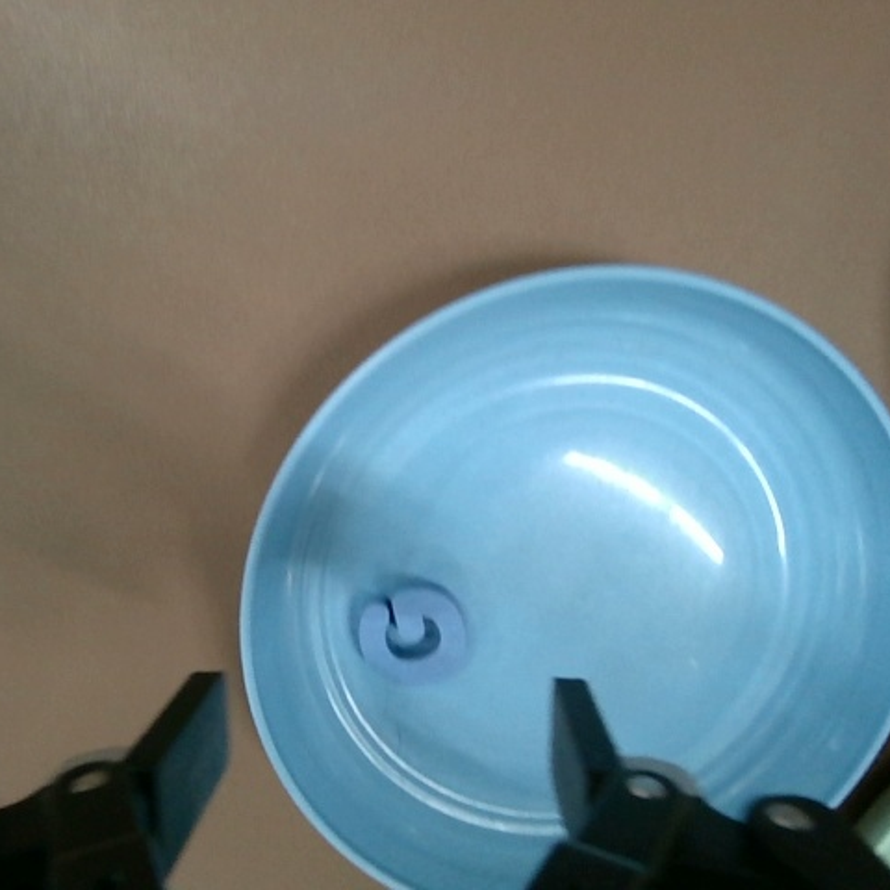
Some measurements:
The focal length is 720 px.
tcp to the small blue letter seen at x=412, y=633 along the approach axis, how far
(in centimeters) roughly 5.2 cm
